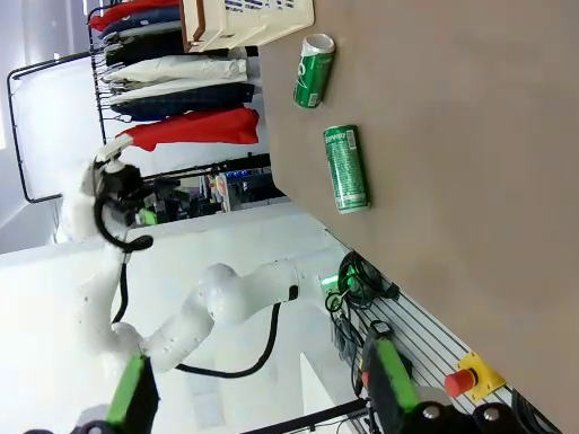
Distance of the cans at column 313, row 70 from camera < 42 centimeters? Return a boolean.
False

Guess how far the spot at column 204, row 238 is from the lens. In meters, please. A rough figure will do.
2.11 meters

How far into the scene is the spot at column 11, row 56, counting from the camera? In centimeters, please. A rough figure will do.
301 centimeters

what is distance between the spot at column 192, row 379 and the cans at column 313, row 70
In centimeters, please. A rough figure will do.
222 centimeters

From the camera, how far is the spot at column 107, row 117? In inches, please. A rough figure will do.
83 inches

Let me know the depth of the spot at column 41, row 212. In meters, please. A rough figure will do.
3.54 meters

